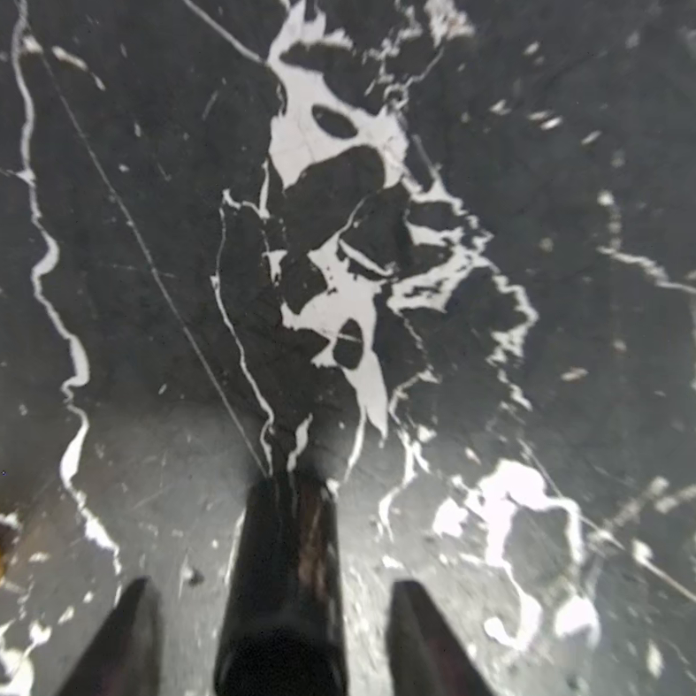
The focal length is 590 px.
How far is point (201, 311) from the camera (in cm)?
12.5
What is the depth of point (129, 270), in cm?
12.5
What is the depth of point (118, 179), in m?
0.123
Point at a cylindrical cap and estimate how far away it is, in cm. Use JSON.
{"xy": [282, 617], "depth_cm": 8.8}
